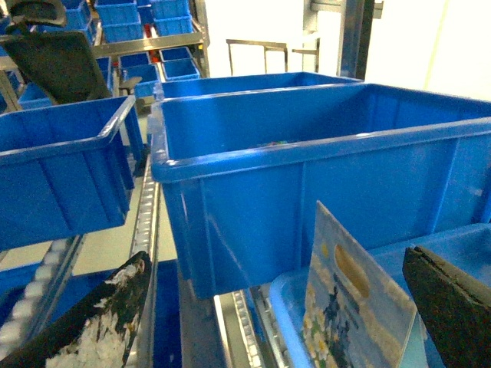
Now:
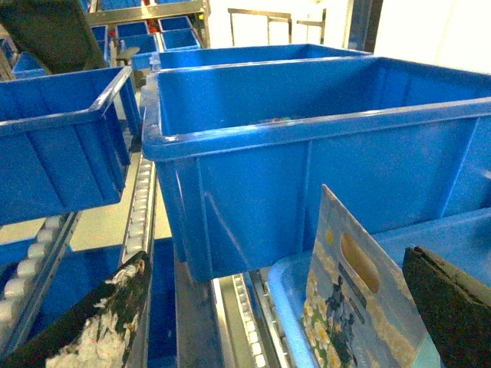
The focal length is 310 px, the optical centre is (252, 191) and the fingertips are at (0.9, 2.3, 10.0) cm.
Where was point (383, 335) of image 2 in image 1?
[375, 337]
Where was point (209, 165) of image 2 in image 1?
[212, 186]
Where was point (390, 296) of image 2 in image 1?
[379, 299]
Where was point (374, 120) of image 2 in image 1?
[365, 142]
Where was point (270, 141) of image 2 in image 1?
[268, 163]
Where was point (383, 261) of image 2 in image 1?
[371, 267]
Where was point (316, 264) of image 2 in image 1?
[313, 276]
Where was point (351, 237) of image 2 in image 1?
[343, 247]
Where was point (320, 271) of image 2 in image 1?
[317, 283]
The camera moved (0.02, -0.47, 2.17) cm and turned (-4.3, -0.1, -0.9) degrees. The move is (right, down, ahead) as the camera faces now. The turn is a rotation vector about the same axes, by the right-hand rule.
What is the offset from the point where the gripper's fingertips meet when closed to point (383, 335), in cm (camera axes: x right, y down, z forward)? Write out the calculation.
In image 1: (375, 337)
Lens distortion: small
Corrected for the turn = (375, 337) rotated by (4.3, 0.1, 0.9) degrees = (370, 311)
Disparity in y = 311 − 335 = -24 px
Pixels from centre = 311 − 191 = 120 px
Depth = (focal length × move down − pixels from centre × move ahead) ÷ disparity = (310 × (-0.47) − 120 × 2.17) ÷ (-24) = (-145.7 − 260.4) ÷ (-24) = -406.1 ÷ (-24) = 16.9 cm
Right of the camera ≈ 7.2 cm
Down from the camera ≈ 8.0 cm
From the fingertips = (right, down, depth) − fingertips = (7.2, 8.0, 16.9) − (0.9, 2.3, 10.0) = (6.3, 5.7, 6.9) cm
Between the fingers? no
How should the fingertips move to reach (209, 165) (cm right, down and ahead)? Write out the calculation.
In image 1: (212, 186)
Lens distortion: small
Corrected for the turn = (212, 186) rotated by (4.3, 0.1, 0.9) degrees = (213, 162)
Disparity in x = 213 − 209 = 4 px, too small to triangulate
Depth ≈ 26.3 cm
Right of the camera = (x − centre x) × depth ÷ focal length = (209 − 252) × 26.3 ÷ 310 = -3.6 cm
Down from the camera = (y − centre y) × depth ÷ focal length = (165 − 191) × 26.3 ÷ 310 = -2.2 cm
From the fingertips = (right, down, depth) − fingertips = (-3.6, -2.2, 26.3) − (0.9, 2.3, 10.0) = (-4.5, -4.5, 16.3) cm
Between the fingers? no
